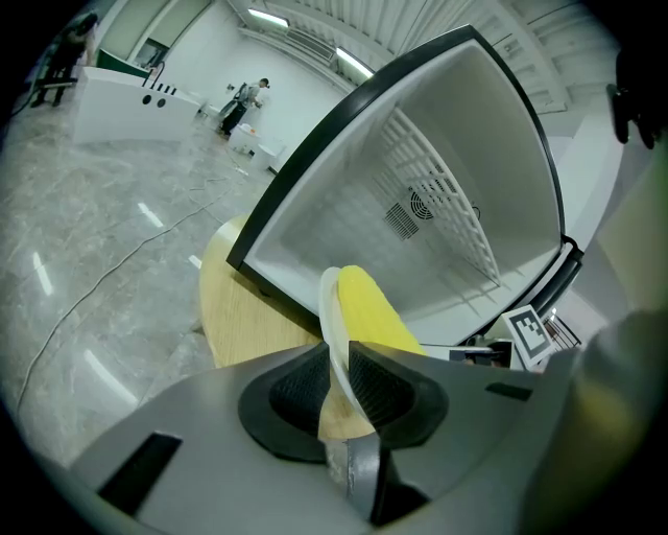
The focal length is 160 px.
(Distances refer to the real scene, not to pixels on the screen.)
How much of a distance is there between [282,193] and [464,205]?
230mm

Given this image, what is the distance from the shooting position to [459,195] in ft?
0.542

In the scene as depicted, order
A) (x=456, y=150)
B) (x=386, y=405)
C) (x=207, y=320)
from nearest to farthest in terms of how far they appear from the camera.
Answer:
(x=386, y=405) → (x=207, y=320) → (x=456, y=150)

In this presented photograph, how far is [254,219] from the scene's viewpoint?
16.3 centimetres

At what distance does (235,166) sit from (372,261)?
9.448ft

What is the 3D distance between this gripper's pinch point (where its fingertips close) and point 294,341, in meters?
0.142

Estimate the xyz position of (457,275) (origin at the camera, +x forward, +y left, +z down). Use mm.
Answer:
(329, -299, 21)

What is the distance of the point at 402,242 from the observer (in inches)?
14.81

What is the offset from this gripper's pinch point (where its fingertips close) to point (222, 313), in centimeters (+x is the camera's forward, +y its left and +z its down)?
(5.7, 14.7, 0.5)

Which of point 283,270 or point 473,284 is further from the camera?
point 473,284

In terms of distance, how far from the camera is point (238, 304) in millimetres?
191

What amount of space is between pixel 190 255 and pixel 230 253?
3.315 feet

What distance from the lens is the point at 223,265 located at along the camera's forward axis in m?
0.210

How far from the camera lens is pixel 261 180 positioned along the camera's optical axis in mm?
2425

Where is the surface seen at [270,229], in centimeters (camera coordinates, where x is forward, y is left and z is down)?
(16.7, 7.2, -4.2)

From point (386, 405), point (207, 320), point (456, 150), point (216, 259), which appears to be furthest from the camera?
point (456, 150)

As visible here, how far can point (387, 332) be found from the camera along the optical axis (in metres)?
0.134

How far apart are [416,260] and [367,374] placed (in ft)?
1.223

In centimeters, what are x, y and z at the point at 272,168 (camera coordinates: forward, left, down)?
(281.8, 128.2, -202.2)

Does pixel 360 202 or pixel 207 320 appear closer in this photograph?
pixel 207 320

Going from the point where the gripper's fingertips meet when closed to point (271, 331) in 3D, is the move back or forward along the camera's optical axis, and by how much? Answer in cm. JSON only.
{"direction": "forward", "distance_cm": 9.3}

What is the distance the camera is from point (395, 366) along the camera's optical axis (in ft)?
0.224

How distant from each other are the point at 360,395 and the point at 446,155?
0.454 m

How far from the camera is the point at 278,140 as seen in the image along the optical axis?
251.4 centimetres

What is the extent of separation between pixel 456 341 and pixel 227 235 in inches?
18.75

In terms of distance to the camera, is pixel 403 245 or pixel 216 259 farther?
pixel 403 245

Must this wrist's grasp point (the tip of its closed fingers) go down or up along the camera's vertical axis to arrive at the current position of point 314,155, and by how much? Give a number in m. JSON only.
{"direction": "up", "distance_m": 0.159}
